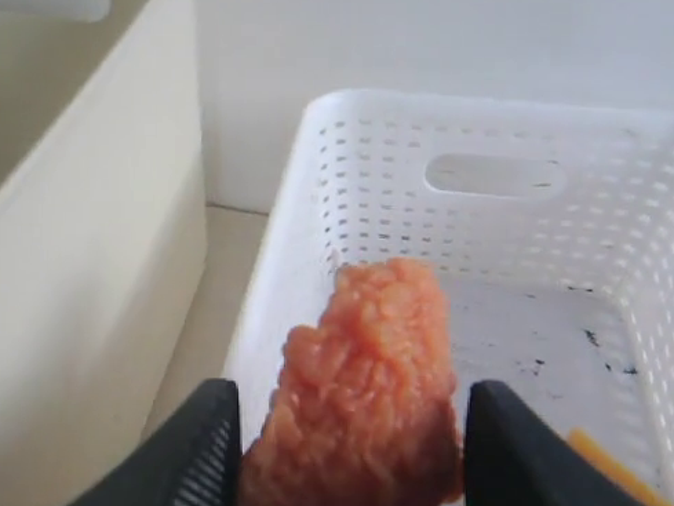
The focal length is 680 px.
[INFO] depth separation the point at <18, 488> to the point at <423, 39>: 4.0 inches
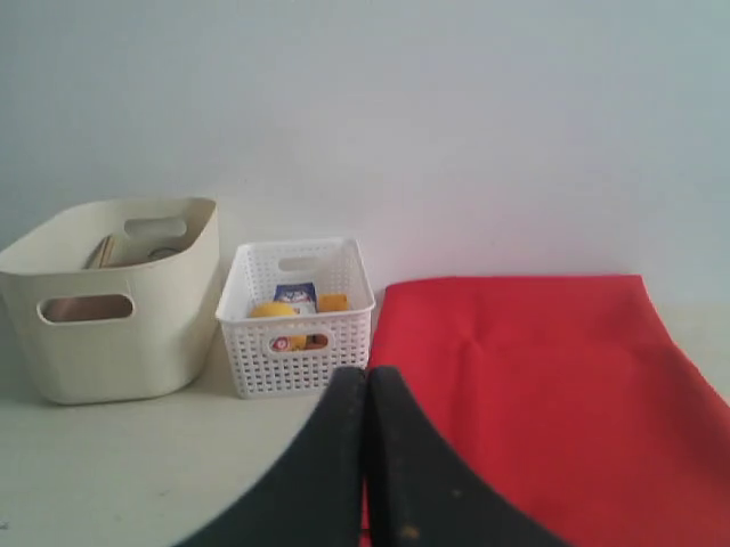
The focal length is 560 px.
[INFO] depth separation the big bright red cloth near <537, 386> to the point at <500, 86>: 3.3 inches
